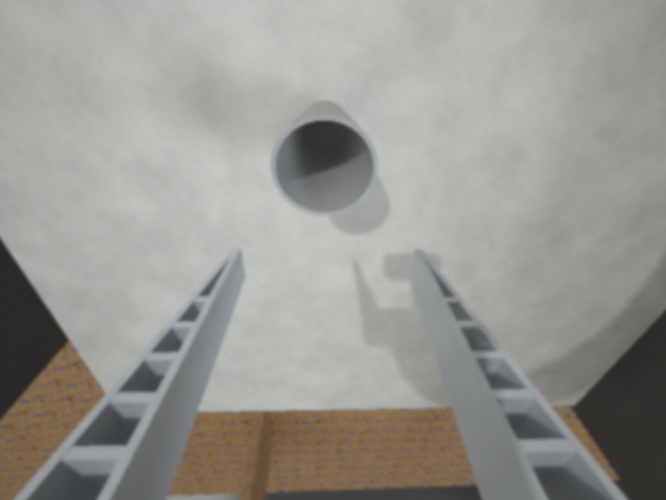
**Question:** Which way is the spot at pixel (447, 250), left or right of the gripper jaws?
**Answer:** Going by the photo, right.

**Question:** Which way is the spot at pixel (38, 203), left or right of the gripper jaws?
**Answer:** Going by the photo, left.

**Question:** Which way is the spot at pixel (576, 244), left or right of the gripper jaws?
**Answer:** Going by the photo, right.

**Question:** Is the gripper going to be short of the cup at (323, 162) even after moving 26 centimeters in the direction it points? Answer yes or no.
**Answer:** No.

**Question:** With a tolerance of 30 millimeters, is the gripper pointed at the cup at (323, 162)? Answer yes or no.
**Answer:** Yes.

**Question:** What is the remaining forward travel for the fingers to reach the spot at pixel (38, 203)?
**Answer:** 19.5 centimeters.

